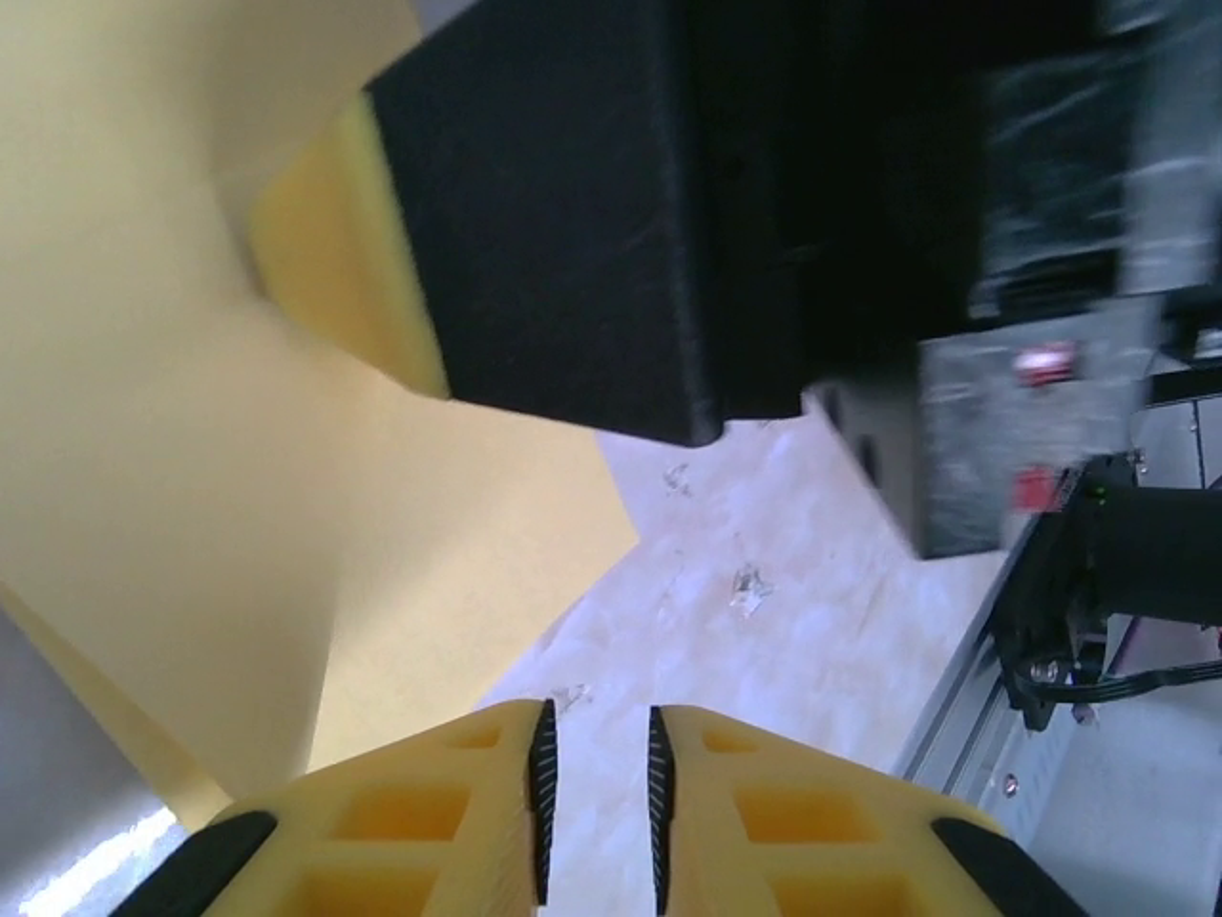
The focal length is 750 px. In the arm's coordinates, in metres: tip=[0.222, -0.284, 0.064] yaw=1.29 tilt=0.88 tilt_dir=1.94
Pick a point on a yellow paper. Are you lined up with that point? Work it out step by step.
Yellow paper: pixel (302, 554)
Spot straight below the gripper: (400, 667)
Offset right in the image ~ -0.017 m
Offset up in the image ~ 0.021 m
Image right, in the arm's axes = (cos(yaw), sin(yaw)) = (cos(1.29), sin(1.29)) = (0.277, 0.961)
Image up, in the arm's axes = (-sin(yaw), cos(yaw)) = (-0.961, 0.277)
Move = offset right * image right + offset up * image up = -0.017 * (0.277, 0.961) + 0.021 * (-0.961, 0.277) = (-0.025, -0.011) m
Target = tip + move = (0.222, -0.284) + (-0.025, -0.011) = (0.197, -0.295) m
Distance to move = sqrt((-0.025)**2 + (-0.011)**2) = 0.027 m
Lined up (within 0.02 m)? 0.027 >= 0.02, so no
